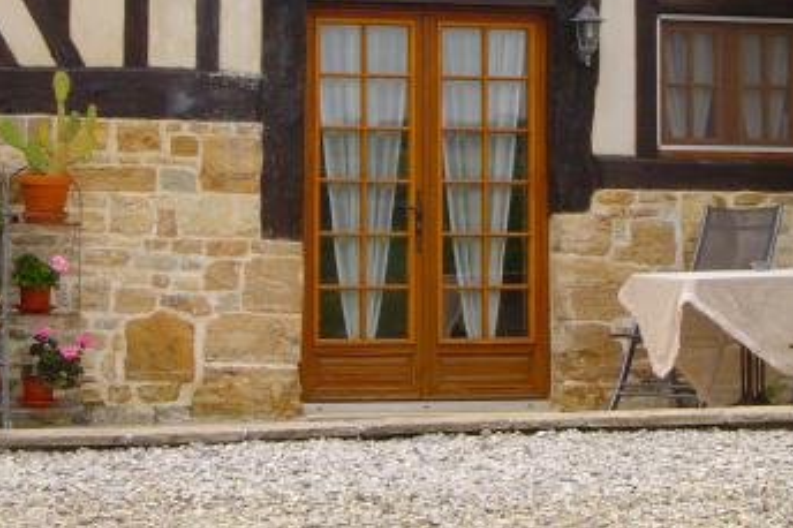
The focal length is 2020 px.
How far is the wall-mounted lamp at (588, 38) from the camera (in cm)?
903.9
